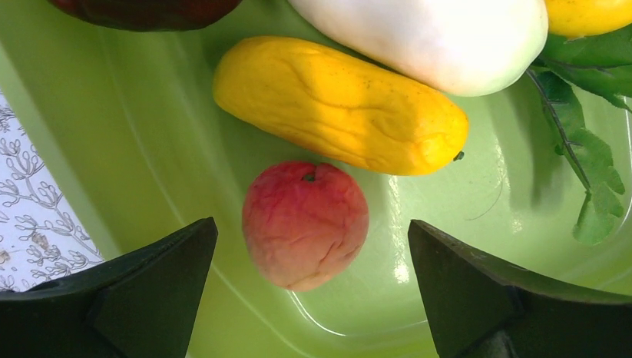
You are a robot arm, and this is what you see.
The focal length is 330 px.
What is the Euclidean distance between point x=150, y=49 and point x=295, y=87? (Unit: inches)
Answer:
3
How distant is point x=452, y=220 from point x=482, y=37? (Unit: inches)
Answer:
4
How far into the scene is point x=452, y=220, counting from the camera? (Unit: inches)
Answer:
8
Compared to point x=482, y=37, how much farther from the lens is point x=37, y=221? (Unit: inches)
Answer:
3
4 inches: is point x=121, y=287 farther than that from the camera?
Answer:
No.
